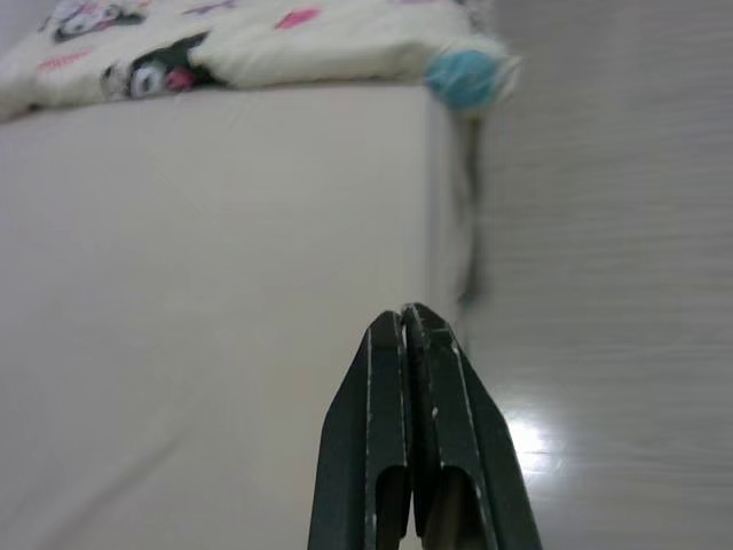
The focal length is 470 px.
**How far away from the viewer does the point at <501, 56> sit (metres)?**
I'd estimate 0.558 metres.

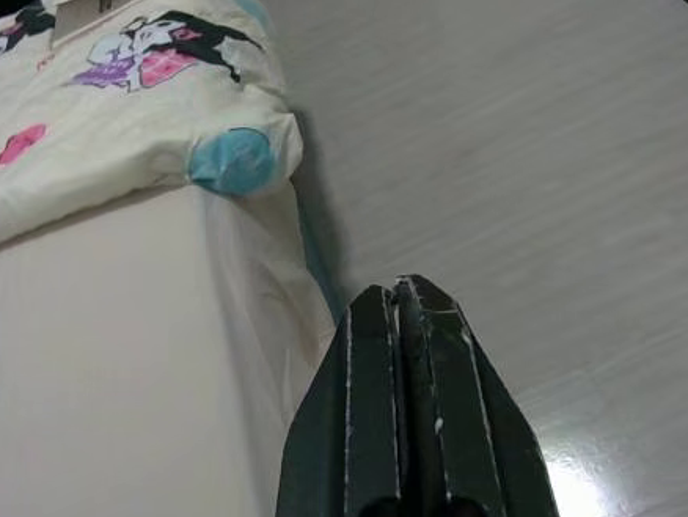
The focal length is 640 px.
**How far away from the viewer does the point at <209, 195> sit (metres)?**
I'd estimate 0.618 metres.

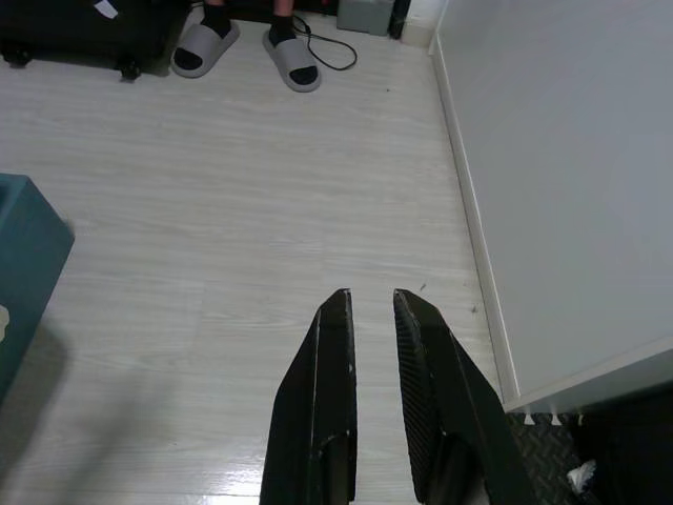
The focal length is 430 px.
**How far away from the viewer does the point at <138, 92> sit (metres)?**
I'd estimate 1.086 metres.

